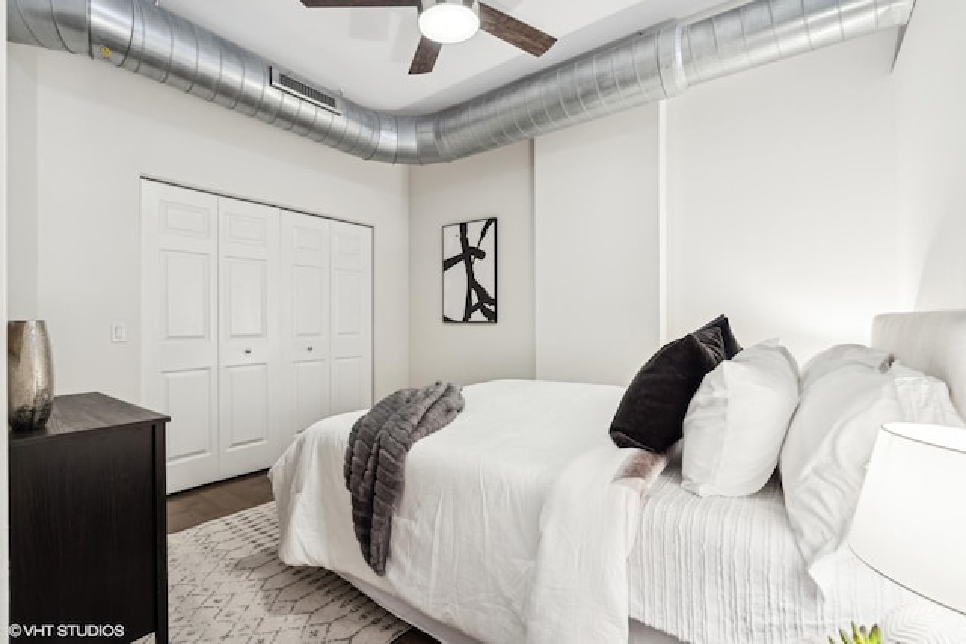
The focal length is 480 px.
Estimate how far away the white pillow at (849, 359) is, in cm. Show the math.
Endpoints: (800, 382), (893, 358)
Actual size ≈ 29.8 cm
Apparent size = √((893 - 800)² + (382 - 358)²) = 96 px
Depth = focal length × actual size / apparent size = 480 × 29.8 / 96 = 149.0 cm
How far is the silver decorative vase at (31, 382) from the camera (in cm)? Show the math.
Endpoints: (30, 320), (32, 431)
Actual size ≈ 32.5 cm
Apparent size = √((32 - 30)² + (431 - 320)²) = 111 px
Depth = focal length × actual size / apparent size = 480 × 32.5 / 111 = 140.5 cm
